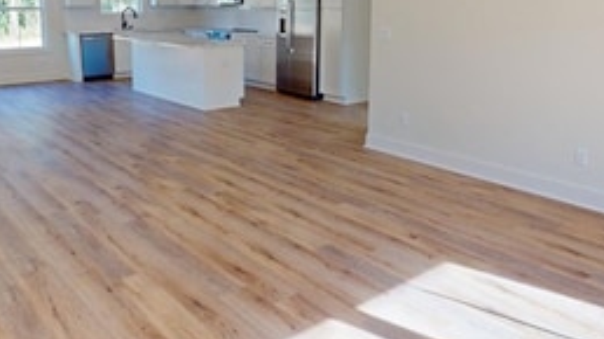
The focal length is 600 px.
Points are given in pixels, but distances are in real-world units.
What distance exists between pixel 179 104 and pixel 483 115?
4.29m

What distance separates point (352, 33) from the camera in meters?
7.76

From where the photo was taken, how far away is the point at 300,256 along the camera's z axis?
3397mm

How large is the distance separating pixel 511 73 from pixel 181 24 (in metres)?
7.67

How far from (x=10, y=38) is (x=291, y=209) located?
23.4 feet

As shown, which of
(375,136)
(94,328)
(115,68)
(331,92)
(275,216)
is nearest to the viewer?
(94,328)

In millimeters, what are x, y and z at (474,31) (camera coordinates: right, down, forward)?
(1306, -1073, 4526)

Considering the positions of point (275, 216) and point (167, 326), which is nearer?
point (167, 326)

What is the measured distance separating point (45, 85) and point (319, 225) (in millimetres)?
6902

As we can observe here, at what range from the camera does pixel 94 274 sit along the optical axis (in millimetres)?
3145

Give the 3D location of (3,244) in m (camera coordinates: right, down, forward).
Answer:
(-1.71, 0.41, 3.46)

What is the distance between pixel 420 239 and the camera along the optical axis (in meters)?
3.64

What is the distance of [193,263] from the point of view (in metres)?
3.30

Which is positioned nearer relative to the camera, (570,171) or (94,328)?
(94,328)

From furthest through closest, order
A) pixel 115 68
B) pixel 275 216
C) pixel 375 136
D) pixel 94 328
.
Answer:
pixel 115 68 → pixel 375 136 → pixel 275 216 → pixel 94 328

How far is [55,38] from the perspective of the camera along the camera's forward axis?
31.1 feet

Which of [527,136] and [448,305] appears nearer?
[448,305]

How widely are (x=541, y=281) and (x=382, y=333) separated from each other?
38.3 inches

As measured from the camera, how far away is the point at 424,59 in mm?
4932

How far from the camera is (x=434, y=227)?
12.5ft

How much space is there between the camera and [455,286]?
10.2 feet

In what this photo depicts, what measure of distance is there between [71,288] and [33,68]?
7.48 metres

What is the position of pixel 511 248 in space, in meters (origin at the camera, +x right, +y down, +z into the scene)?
(1.17, 0.42, 3.54)
